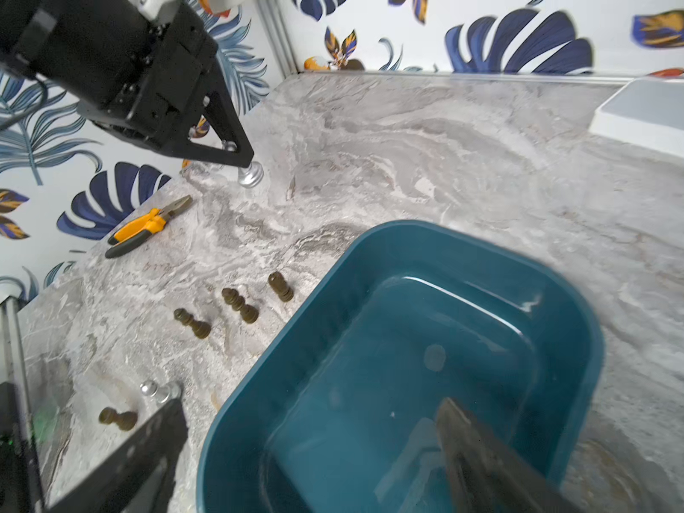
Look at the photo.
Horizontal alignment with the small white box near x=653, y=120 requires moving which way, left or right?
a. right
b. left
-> a
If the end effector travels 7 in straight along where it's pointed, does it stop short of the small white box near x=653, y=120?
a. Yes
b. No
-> a
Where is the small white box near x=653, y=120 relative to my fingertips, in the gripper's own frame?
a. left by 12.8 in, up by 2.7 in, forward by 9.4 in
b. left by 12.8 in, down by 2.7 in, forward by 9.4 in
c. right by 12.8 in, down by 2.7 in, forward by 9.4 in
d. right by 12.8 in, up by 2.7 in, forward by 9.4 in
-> d
